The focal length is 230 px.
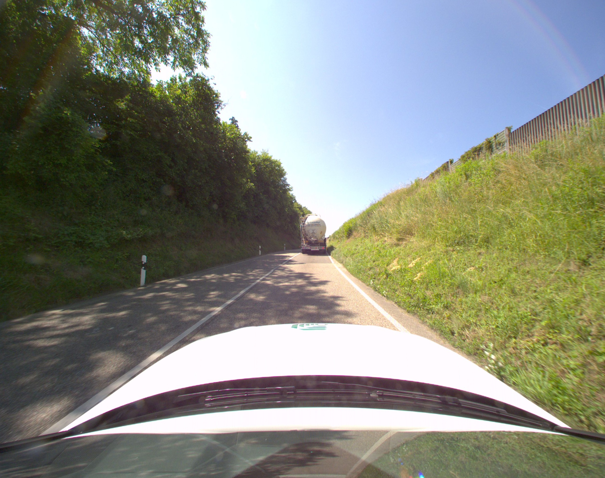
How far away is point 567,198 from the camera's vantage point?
180 inches

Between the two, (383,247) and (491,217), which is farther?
(383,247)

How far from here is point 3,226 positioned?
5834 millimetres

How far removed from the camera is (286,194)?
33073 mm

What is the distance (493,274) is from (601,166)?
126 inches

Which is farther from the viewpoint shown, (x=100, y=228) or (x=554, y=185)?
(x=100, y=228)

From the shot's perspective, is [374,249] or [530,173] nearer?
[530,173]

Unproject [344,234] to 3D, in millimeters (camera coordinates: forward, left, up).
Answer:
(22496, -3715, 322)

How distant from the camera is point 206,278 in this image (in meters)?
8.84

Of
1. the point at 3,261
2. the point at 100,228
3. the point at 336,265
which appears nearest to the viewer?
the point at 3,261

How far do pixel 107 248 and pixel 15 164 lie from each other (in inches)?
131

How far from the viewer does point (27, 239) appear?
6.19 m

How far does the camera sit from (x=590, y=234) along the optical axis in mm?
3739

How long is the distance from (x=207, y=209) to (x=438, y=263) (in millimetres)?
17426

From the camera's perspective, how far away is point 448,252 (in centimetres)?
619

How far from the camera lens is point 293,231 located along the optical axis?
53.3 meters

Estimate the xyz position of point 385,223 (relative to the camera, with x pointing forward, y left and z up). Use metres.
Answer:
(11.04, -3.83, 0.67)

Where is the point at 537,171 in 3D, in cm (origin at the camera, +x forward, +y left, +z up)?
(612, -623, 177)

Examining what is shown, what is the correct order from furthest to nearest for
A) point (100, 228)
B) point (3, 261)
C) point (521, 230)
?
point (100, 228), point (3, 261), point (521, 230)

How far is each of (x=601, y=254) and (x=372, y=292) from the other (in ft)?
13.4

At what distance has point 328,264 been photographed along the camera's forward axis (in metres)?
13.3

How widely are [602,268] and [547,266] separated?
62 centimetres

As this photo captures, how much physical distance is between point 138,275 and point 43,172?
4431 mm
